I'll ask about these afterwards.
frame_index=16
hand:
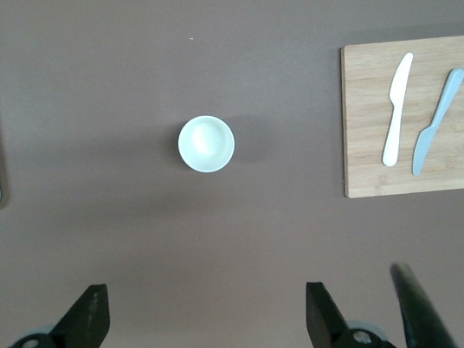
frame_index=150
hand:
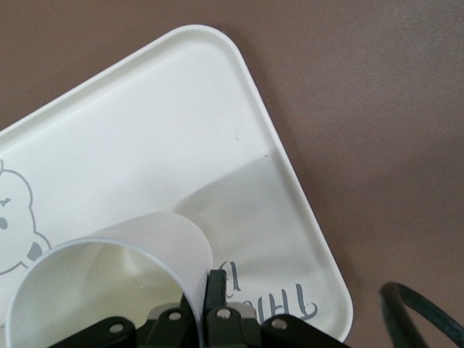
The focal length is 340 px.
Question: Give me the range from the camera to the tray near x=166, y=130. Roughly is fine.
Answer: 0.22 m.

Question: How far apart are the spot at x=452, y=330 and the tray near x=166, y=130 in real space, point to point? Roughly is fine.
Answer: 0.21 m.

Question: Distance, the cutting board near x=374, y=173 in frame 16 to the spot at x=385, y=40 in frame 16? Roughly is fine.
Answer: 0.21 m.

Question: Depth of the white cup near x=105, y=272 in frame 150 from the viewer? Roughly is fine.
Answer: 0.19 m.

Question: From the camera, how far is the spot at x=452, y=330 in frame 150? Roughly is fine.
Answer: 0.20 m.

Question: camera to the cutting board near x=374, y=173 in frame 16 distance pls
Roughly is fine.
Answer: 0.53 m.

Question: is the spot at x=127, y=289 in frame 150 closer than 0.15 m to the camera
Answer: No.

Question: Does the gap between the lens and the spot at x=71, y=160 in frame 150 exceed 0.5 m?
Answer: No.

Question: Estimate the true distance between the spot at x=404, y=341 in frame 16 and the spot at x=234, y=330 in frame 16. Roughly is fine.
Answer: 0.31 m.

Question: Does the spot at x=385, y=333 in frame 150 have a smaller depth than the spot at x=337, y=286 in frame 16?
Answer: Yes.

